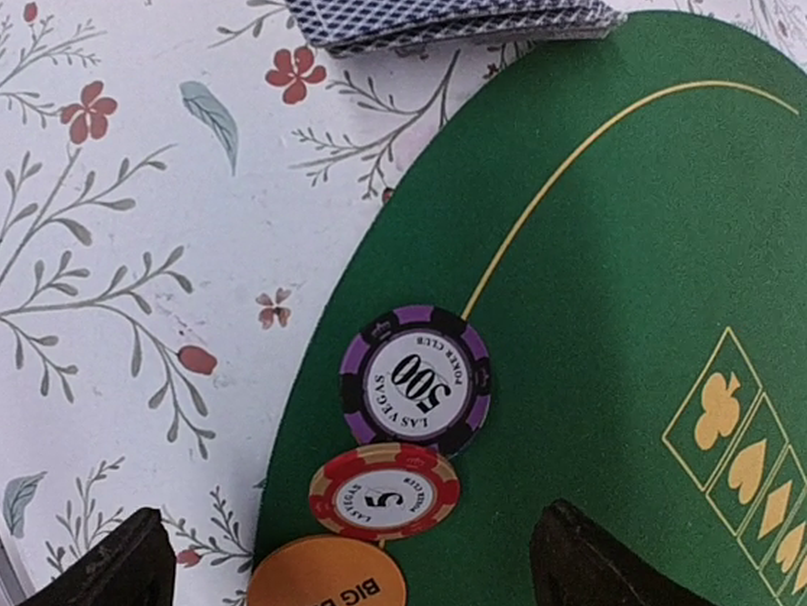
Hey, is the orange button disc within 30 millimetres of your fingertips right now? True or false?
false
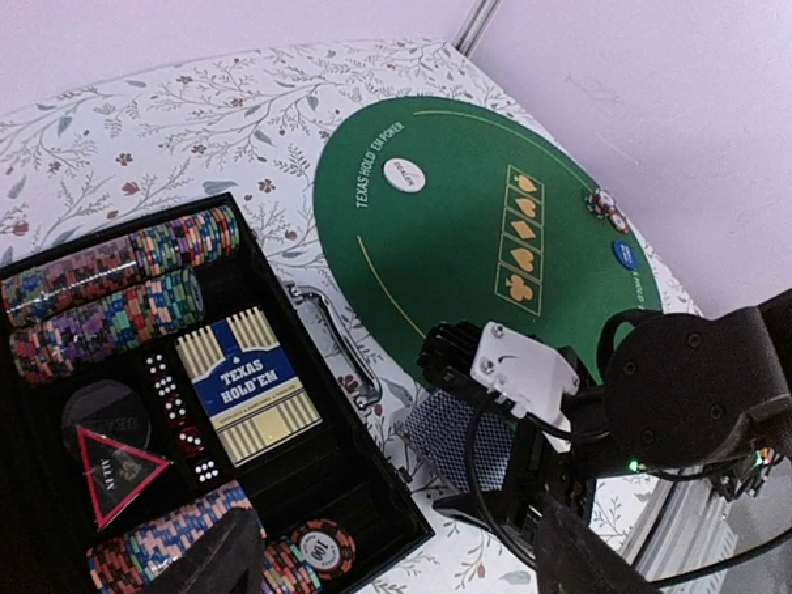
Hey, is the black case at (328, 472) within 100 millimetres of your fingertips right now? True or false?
false
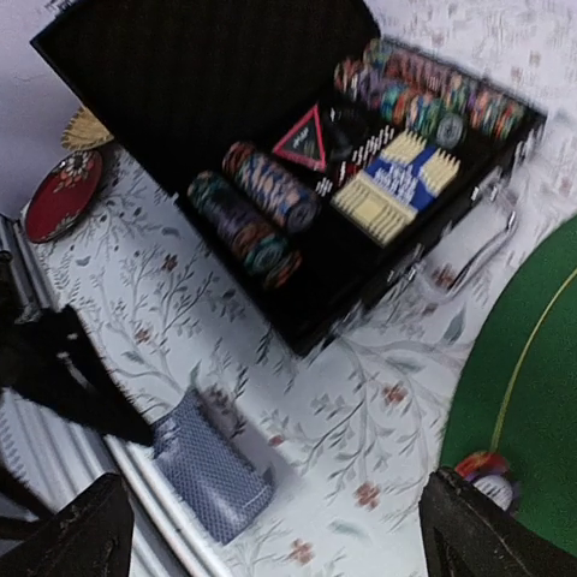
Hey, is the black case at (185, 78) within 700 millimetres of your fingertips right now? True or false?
true
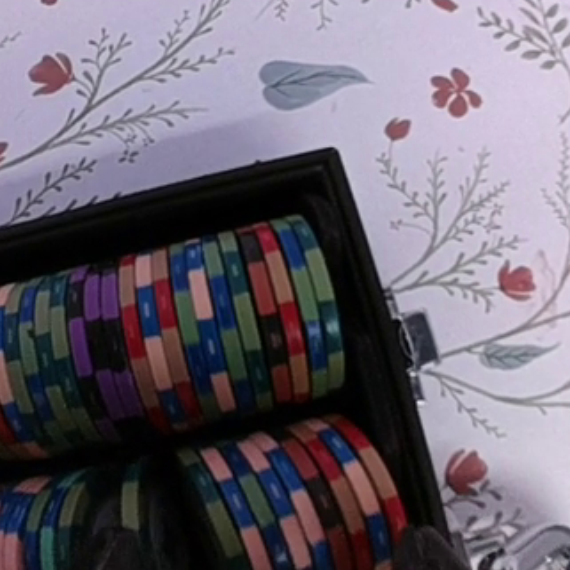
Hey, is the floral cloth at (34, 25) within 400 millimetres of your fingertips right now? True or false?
true
